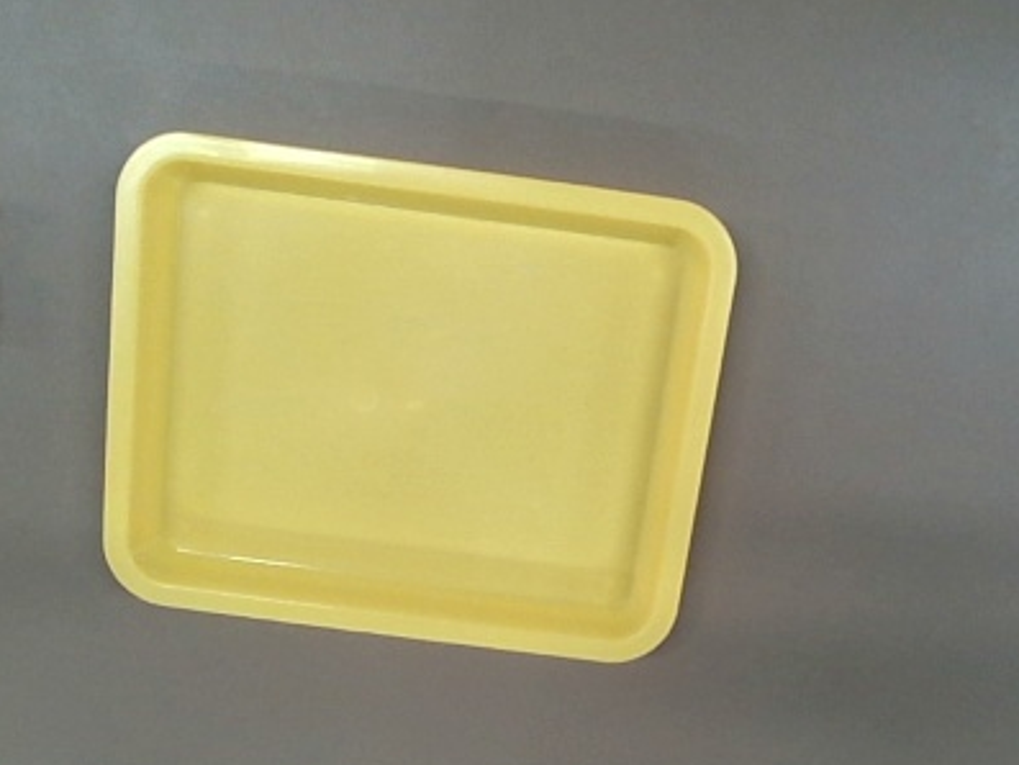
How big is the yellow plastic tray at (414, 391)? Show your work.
Real span: about 33.1 cm
Edges: (110, 361), (706, 438)
Span in the image = sqrt((706 - 110)^2 + (438 - 361)^2) = 601 px
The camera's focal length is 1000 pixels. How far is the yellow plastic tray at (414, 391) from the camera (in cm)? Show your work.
Distance = focal length * real span / span in the image = 1000 * 33.1 / 601 = 55.1 cm
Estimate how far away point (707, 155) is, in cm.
54.2
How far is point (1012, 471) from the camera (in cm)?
57.8
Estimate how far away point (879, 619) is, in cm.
59.8
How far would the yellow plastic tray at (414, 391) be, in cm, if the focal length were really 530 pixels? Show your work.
Distance = focal length * real span / span in the image = 530 * 33.1 / 601 = 29.2 cm
